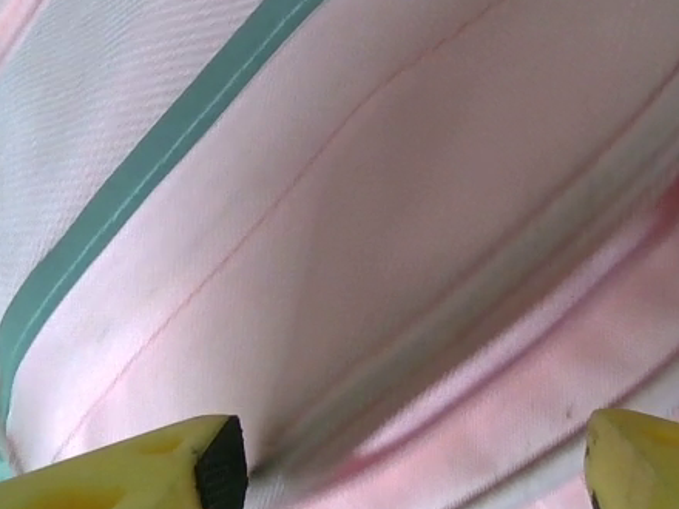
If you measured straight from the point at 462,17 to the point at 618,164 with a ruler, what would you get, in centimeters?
About 3.9 cm, straight-line.
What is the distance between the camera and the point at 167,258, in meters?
Approximately 0.135 m.
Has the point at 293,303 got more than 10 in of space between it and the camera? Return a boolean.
False
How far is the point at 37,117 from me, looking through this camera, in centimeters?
17.5 cm, roughly.
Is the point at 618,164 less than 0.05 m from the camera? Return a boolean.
False
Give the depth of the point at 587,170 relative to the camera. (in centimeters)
Approximately 9.5 cm.
